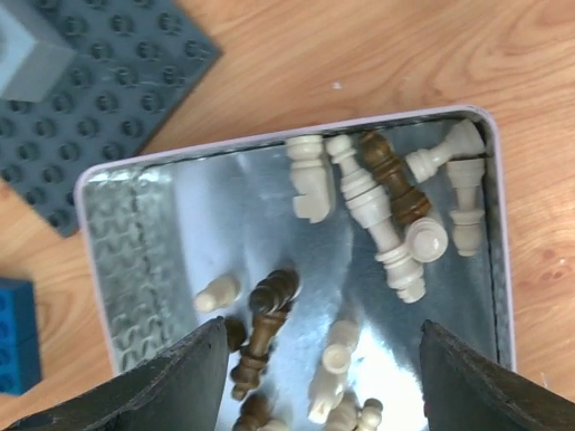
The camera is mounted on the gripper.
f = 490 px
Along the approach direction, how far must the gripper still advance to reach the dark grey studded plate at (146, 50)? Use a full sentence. The forward offset of the dark grey studded plate at (146, 50) from the gripper's fingertips along the gripper's pointing direction is 5.4 inches.
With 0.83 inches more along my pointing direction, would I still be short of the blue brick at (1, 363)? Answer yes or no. Yes
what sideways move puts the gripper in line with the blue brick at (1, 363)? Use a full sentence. With respect to the gripper tips, the lateral displacement of the blue brick at (1, 363) is 7.1 inches left.
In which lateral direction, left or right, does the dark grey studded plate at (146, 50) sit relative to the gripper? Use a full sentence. In this image, the dark grey studded plate at (146, 50) sits on the gripper's left.
